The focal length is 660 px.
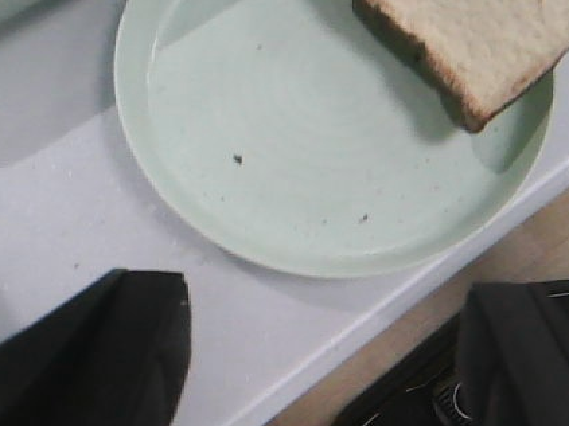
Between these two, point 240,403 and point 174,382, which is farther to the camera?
point 240,403

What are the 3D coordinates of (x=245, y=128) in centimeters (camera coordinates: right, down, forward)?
(-1.7, -3.7, 28.5)

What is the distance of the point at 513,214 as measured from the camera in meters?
0.283

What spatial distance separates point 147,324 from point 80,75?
0.731 ft

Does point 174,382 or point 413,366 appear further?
point 413,366

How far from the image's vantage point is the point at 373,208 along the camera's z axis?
0.278 m

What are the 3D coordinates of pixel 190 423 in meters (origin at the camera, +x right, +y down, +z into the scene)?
(-0.037, 0.083, 0.271)

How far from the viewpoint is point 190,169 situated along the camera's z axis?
281mm

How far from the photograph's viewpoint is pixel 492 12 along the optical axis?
0.259m

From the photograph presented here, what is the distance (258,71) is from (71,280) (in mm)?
117

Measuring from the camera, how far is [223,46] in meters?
0.291

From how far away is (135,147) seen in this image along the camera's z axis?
26.4 centimetres

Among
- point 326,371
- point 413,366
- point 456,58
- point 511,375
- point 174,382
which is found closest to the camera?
point 511,375

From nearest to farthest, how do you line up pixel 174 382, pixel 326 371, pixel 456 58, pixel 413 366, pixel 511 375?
pixel 511 375 < pixel 174 382 < pixel 456 58 < pixel 326 371 < pixel 413 366

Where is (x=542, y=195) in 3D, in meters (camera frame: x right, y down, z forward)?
(0.115, -0.008, 0.286)

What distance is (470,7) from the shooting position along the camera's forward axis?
26.0 centimetres

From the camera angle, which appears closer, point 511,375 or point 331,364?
point 511,375

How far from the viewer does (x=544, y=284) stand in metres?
1.007

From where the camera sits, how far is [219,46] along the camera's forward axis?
11.47 inches

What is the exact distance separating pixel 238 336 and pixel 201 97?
10.3cm

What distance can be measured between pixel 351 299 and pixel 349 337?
16mm

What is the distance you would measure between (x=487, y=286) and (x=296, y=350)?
0.177 metres
